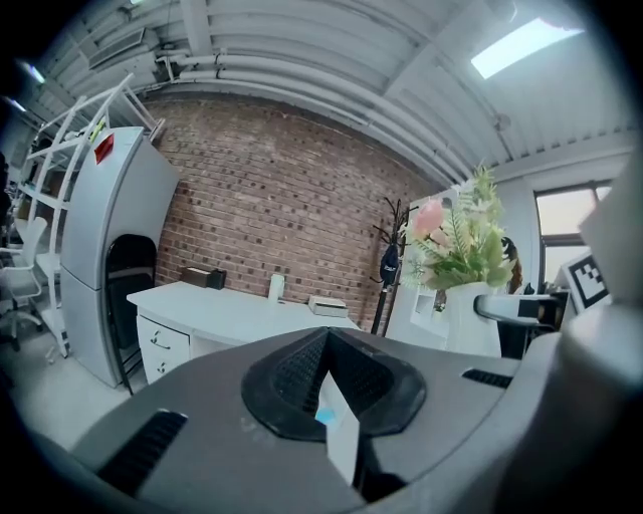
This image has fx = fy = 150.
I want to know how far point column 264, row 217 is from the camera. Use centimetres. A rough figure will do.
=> That's 109 centimetres.
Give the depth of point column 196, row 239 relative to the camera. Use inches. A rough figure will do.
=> 37 inches, roughly.
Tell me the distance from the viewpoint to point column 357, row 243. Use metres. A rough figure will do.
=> 1.33 metres from the camera.
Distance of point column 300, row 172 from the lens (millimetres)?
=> Point column 300, row 172 sits about 1175 millimetres away.
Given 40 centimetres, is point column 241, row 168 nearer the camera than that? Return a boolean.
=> false
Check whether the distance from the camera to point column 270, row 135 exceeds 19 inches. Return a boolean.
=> true
